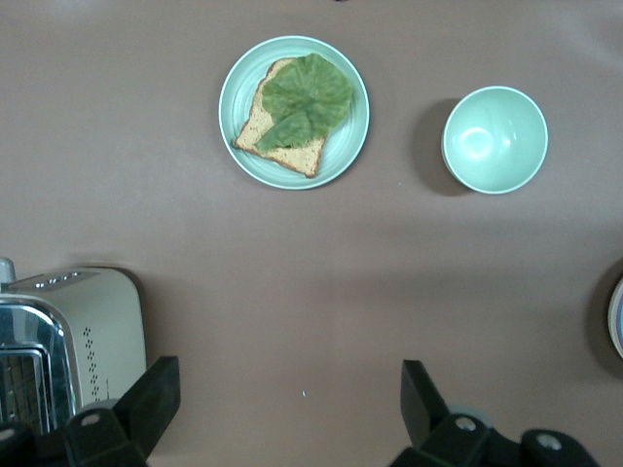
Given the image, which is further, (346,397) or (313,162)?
(346,397)

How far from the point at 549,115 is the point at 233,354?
567 millimetres

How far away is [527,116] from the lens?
48.3 cm

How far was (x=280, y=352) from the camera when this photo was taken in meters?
0.55

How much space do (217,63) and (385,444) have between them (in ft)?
1.98

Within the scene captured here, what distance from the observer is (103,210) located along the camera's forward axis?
52.7 centimetres

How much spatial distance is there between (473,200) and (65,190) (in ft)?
1.89

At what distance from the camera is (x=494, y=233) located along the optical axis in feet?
1.78

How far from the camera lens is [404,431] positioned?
1.862 feet

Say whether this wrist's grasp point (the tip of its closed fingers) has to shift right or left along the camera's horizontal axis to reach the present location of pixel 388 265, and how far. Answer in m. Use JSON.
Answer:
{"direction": "right", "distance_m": 0.117}

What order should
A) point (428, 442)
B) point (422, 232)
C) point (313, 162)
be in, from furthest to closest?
point (422, 232) → point (313, 162) → point (428, 442)

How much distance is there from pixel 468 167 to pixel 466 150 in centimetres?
2.5

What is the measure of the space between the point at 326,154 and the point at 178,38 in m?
0.25

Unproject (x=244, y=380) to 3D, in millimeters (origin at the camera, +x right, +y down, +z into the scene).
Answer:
(-103, 211, 555)

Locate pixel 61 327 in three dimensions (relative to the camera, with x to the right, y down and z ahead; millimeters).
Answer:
(-249, 88, 368)

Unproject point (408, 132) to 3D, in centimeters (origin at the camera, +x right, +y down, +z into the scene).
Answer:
(13.1, -14.7, 52.6)

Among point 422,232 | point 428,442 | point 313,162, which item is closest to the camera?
point 428,442

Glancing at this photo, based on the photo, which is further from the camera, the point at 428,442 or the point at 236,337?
the point at 236,337

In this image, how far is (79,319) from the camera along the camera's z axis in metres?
0.39

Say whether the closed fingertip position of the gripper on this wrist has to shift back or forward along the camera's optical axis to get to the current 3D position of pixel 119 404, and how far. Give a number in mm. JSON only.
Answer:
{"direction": "back", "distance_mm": 47}

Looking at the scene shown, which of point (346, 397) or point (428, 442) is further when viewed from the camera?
point (346, 397)

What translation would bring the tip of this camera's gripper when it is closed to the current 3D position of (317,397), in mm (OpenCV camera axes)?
(15, 175, 395)

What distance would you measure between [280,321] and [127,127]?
34.6 cm

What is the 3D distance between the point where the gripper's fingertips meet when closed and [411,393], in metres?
0.05

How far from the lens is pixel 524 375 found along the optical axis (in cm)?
56.4

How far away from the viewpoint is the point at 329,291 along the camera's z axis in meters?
0.55

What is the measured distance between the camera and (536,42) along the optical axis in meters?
0.52
